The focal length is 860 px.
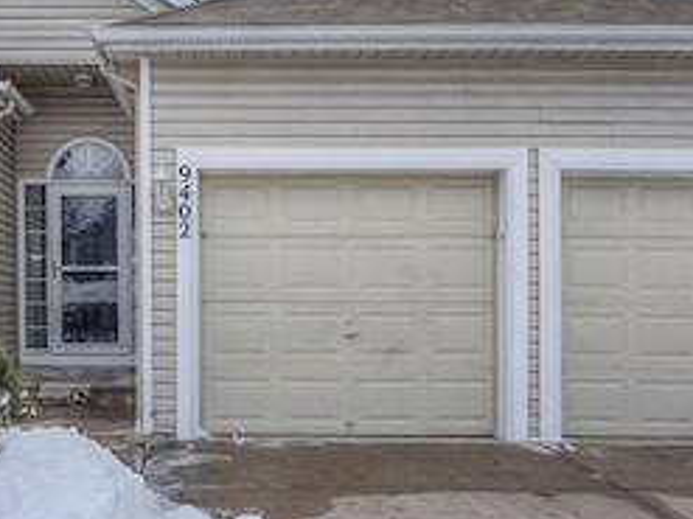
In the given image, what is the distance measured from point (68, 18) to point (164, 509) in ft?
22.5

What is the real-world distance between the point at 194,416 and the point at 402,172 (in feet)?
8.95

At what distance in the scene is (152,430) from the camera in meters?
7.18

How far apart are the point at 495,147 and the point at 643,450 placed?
2.77 meters

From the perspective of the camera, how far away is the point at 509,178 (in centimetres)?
753

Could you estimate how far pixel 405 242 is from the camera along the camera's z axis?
7556 mm

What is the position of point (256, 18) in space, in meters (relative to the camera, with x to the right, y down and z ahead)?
(-0.76, -2.02, 7.01)

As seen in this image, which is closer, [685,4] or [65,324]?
[685,4]

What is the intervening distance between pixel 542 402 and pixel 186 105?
12.9ft

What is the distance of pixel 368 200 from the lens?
24.6 ft

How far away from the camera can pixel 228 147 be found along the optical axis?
7.19 m

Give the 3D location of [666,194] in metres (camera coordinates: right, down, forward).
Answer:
(2.74, -0.59, 7.86)

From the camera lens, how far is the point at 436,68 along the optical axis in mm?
7405

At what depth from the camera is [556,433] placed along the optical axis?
763 centimetres

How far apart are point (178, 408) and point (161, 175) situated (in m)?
1.97

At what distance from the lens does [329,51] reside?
23.0ft

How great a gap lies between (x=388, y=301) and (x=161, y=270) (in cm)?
196

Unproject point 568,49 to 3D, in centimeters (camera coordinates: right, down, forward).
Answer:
(180, -175, 727)

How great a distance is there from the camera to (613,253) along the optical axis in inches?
306
